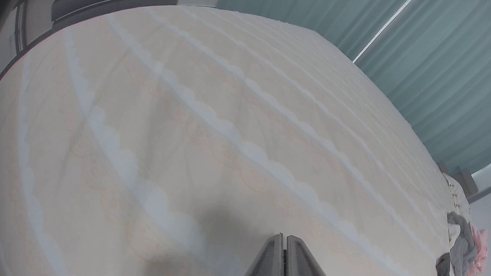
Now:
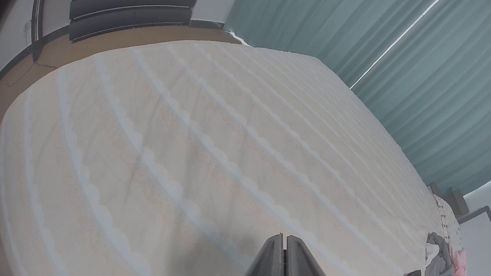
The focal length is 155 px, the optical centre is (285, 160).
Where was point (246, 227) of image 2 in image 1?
[252, 222]
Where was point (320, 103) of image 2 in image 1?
[328, 68]
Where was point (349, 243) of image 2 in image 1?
[390, 229]
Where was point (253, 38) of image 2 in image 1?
hidden
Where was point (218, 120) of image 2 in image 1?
[204, 70]
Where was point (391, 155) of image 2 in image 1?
[404, 129]
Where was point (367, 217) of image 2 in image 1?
[401, 195]
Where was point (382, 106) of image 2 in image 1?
[387, 82]
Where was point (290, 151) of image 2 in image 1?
[306, 111]
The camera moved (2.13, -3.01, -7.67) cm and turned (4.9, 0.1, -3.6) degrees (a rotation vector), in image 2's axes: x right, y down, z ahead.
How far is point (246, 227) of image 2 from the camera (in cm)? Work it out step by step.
Match in image 1: (252, 222)
Lens distortion: small
Without the rotation = (252, 222) rotated by (-4.9, -0.1, 3.6) degrees = (246, 236)
Disparity in y = 236 - 227 = 9 px, too small to triangulate
Depth: about 17.0 cm
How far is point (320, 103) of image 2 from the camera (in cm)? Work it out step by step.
Match in image 1: (328, 68)
Lens distortion: too large to triangulate
Depth: about 49.4 cm
